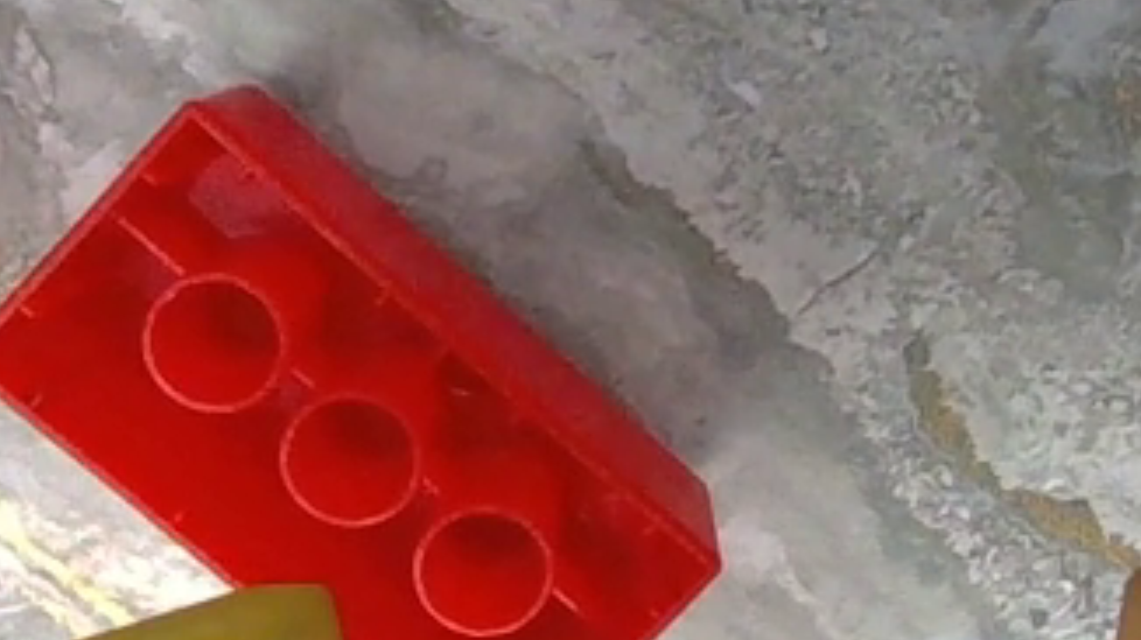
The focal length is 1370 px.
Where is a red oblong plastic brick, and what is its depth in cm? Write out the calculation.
Position in the image: (348, 438)
Opposite edges: (235, 581), (488, 291)
Size in the image = √((488 - 235)² + (581 - 291)²) = 385 px
Actual size ≈ 3.5 cm
Distance from the camera = focal length · actual size / size in the image = 1370 · 3.5 / 385 = 12.5 cm
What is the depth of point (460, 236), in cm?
14.4
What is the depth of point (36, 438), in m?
0.143
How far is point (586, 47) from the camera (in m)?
0.142
